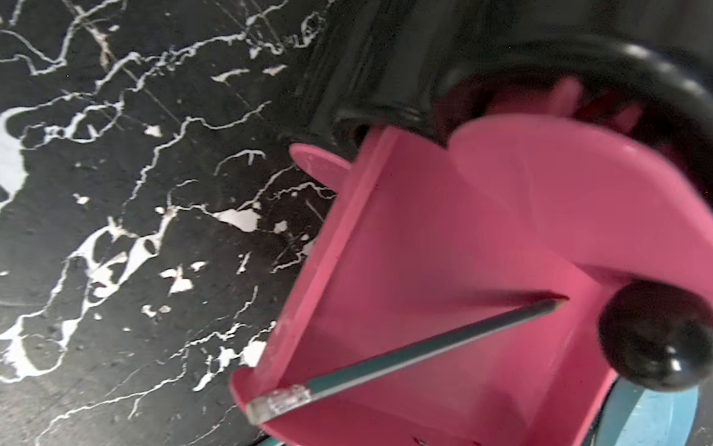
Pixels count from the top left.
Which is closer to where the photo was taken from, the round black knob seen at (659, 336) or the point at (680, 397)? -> The round black knob seen at (659, 336)
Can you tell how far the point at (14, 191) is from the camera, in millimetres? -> 167 millimetres
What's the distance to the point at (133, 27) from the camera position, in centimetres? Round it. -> 19 centimetres
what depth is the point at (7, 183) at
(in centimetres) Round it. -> 17 centimetres
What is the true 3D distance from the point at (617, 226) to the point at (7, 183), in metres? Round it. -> 0.22 metres
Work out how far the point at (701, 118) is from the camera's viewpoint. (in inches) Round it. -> 3 inches
